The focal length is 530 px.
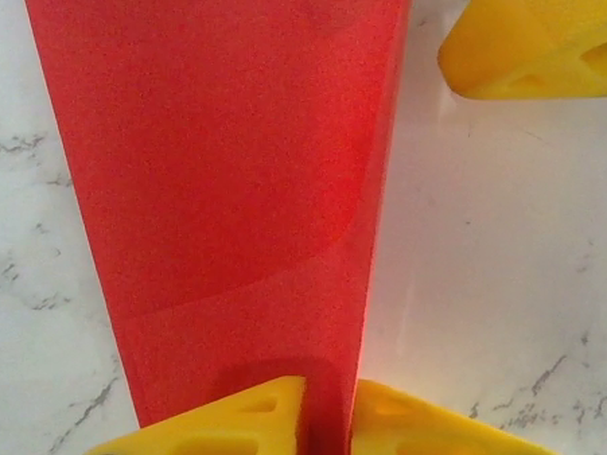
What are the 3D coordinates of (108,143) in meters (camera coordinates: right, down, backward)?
(-0.042, -0.018, -0.115)

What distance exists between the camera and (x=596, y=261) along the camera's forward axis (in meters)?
0.105

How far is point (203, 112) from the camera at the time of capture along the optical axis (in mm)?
118

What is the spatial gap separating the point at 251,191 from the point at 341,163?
2.0 centimetres

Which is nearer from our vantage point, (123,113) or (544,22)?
(544,22)

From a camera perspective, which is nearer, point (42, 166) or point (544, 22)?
point (544, 22)

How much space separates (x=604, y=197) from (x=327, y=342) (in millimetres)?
68

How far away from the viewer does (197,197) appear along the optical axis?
0.110m

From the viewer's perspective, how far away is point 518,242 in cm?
10.7

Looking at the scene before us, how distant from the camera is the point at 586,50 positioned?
91 mm

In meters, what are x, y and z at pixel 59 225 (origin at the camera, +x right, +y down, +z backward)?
(-0.051, 0.000, -0.111)

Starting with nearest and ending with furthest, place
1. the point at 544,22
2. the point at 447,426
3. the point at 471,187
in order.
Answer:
the point at 447,426 < the point at 544,22 < the point at 471,187

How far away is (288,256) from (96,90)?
0.059 m

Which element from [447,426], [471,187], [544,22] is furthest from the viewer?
[471,187]

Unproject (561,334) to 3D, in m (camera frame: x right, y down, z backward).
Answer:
(0.050, 0.021, -0.099)

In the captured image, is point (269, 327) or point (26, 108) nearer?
point (269, 327)

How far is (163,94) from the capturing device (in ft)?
0.393

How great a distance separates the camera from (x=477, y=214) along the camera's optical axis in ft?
0.360

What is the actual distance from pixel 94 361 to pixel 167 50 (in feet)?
0.234

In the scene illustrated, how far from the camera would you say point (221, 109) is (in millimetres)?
118

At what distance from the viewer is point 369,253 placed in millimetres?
106

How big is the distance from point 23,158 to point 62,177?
1.1 centimetres
